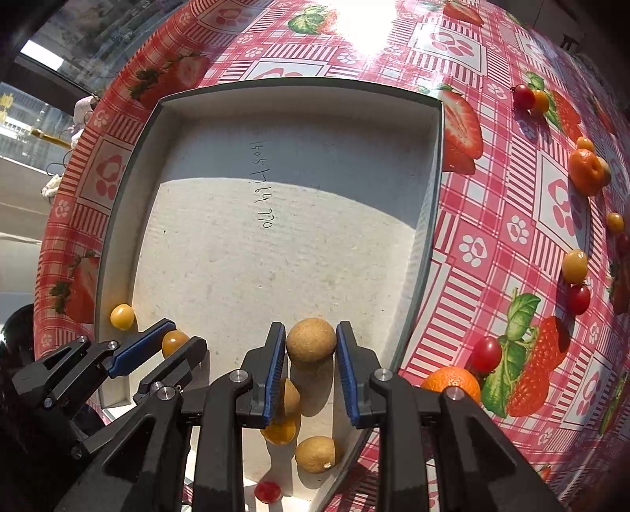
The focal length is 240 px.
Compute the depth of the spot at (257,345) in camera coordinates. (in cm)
13.6
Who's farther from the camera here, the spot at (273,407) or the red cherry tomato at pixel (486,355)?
red cherry tomato at pixel (486,355)
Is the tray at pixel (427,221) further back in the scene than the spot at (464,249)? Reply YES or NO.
NO
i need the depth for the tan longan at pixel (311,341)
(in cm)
10.6
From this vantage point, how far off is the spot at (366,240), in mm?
126
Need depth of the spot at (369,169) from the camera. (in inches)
5.0
